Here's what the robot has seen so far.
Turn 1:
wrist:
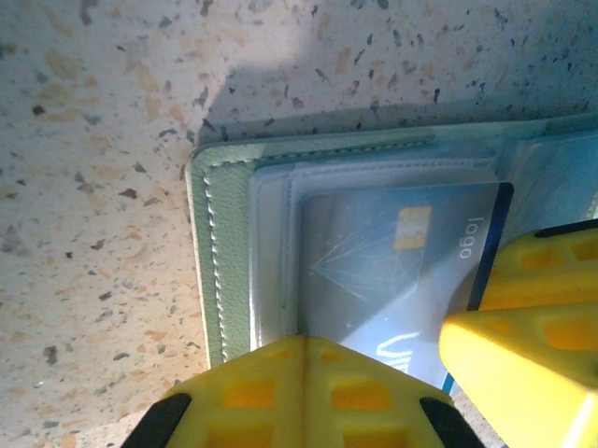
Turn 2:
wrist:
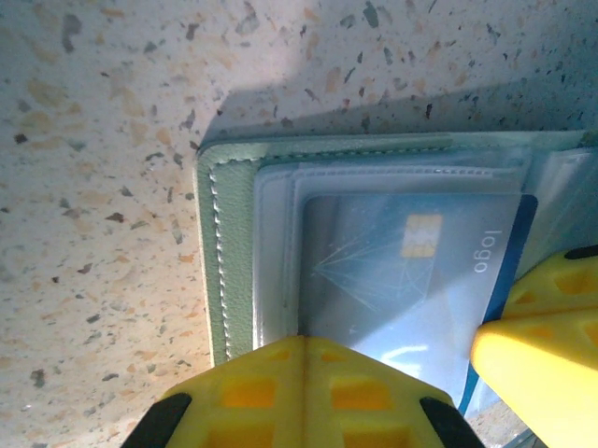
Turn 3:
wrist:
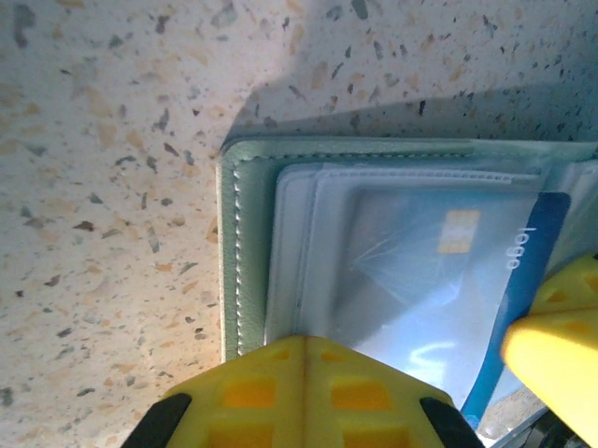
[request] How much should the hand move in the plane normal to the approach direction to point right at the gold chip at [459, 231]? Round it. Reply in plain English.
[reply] 4 cm right and 3 cm up to line up with the gold chip at [459, 231].
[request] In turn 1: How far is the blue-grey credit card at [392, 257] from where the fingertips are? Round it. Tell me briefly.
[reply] approx 3 cm
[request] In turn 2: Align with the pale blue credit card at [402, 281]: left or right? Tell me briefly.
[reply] Looks like right.
